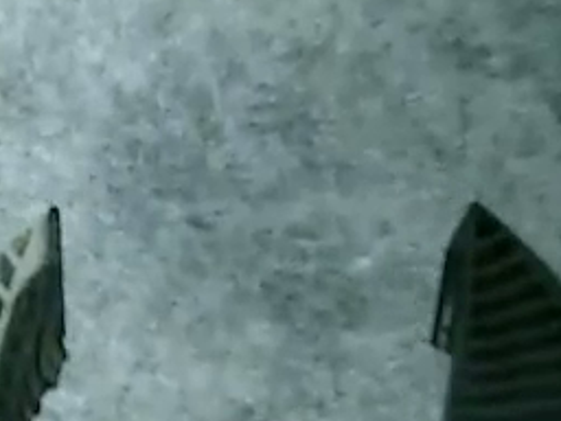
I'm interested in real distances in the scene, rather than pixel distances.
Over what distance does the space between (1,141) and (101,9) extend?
24 millimetres

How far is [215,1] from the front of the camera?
0.133 meters

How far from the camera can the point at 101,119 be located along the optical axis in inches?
5.39

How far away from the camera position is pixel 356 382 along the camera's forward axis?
0.161 m

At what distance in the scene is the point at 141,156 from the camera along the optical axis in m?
0.140

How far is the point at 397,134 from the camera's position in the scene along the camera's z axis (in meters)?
0.145

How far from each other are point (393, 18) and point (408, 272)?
4.0 centimetres

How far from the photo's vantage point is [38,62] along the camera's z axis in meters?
0.132

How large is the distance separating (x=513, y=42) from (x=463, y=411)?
0.065 meters

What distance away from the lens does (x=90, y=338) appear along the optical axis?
0.151m

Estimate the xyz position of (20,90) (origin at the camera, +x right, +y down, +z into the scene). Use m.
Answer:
(-0.036, -0.016, 0.133)

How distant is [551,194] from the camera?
152 mm

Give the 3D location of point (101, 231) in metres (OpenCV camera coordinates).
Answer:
(-0.026, 0.003, 0.144)

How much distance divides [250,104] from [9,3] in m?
0.036

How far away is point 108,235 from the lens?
14.4 centimetres

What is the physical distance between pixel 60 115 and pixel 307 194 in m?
0.038

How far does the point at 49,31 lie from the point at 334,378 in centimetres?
7.0

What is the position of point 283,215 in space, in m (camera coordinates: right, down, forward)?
(0.000, 0.001, 0.147)
